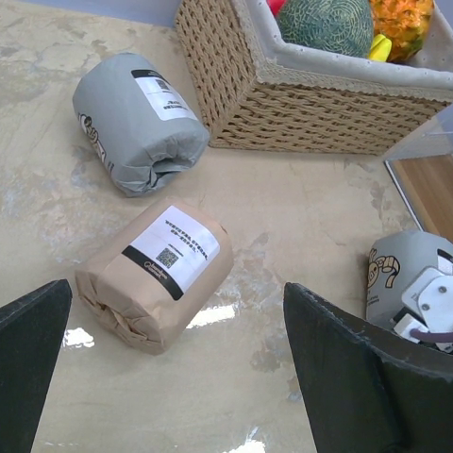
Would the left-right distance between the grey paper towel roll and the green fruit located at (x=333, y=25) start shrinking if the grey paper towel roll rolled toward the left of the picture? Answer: no
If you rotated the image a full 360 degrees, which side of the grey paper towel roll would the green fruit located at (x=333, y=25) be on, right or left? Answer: right
